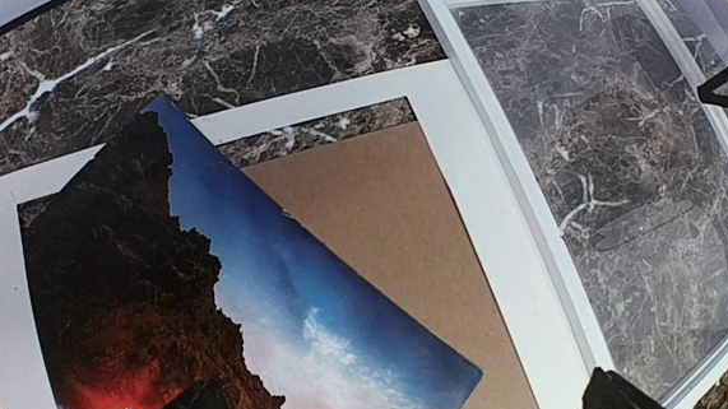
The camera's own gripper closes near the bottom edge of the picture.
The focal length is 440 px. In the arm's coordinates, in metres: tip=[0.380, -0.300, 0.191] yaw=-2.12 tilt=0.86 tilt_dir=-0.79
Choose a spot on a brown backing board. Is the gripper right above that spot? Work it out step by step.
Brown backing board: pixel (370, 193)
Going straight down, the gripper lands at: (331, 373)
Gap right in the image ≈ 0.024 m
Gap up in the image ≈ 0.120 m
Image right, in the arm's axes = (cos(yaw), sin(yaw)) = (cos(-2.12), sin(-2.12)) = (-0.522, -0.853)
Image up, in the arm's axes = (-sin(yaw), cos(yaw)) = (0.853, -0.522)
Move = gap right · image right + gap up · image up = 0.024 · (-0.522, -0.853) + 0.120 · (0.853, -0.522) = (0.090, -0.083) m
Target = tip + move = (0.380, -0.300) + (0.090, -0.083) = (0.470, -0.383) m
Length of the move = √(0.090² + (-0.083)²) = 0.122 m
Lined up (within 0.02 m)? 0.122 ≥ 0.02, so no
